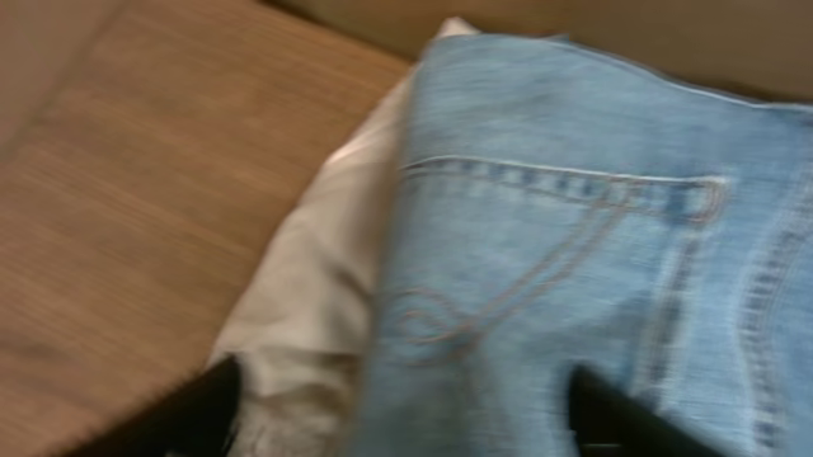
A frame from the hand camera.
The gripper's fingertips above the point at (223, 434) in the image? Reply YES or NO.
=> YES
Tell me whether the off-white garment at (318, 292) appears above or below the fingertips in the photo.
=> above
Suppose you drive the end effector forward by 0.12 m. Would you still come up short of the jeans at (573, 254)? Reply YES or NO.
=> NO
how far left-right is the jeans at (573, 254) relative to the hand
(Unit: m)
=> 0.065 m to the right
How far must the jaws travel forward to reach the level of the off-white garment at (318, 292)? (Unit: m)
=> 0.088 m
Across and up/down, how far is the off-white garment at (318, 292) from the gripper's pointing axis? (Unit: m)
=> 0.041 m to the left / 0.038 m down
